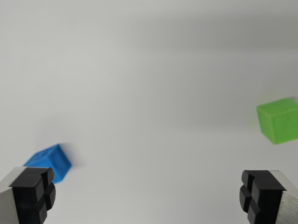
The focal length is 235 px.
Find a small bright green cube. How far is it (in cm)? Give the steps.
Location: (278, 120)
Opposite edges: (275, 100), (284, 142)
Size in pixels = sqrt((284 - 275)^2 + (142 - 100)^2) = 43 px
Actual size ≈ 7.2 cm
Depth = focal length * actual size / size in pixels = 235 * 7.2 / 43 = 39.3 cm
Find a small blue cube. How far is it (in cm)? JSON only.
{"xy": [50, 161], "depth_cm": 40.8}
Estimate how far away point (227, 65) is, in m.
0.41
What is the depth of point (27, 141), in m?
0.46
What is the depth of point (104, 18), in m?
0.39
